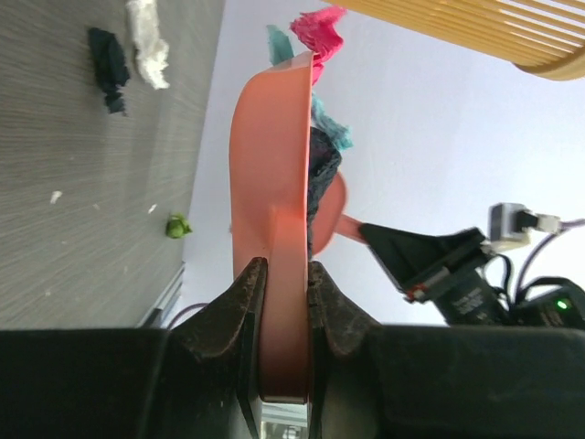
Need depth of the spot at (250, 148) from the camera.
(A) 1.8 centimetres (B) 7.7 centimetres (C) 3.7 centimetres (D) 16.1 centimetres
D
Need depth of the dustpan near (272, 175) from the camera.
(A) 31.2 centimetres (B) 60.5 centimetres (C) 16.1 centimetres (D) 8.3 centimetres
C
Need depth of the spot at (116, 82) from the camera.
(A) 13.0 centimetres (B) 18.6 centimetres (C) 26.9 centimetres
C
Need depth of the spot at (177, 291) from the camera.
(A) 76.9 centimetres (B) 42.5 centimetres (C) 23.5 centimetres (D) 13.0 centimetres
A
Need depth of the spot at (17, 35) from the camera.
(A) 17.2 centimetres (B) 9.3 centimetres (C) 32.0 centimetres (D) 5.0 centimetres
A
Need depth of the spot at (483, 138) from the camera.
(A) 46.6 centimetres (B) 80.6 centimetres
B
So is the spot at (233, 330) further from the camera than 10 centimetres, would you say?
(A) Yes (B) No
B
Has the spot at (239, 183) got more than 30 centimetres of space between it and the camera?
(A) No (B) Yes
A
